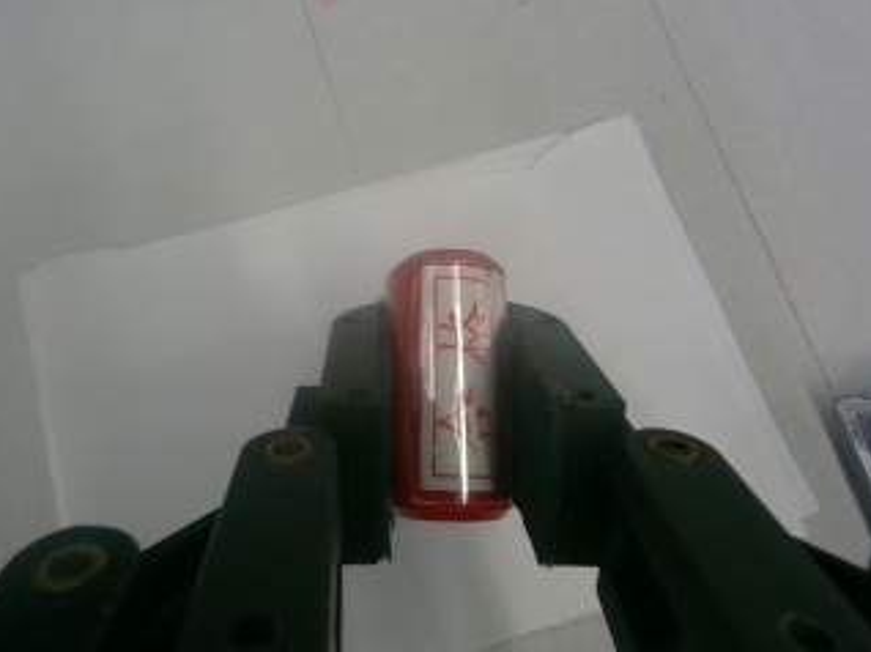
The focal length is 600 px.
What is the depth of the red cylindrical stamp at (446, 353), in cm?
9.4
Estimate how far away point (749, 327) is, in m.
0.142
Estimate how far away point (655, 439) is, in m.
0.072
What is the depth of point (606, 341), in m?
0.136
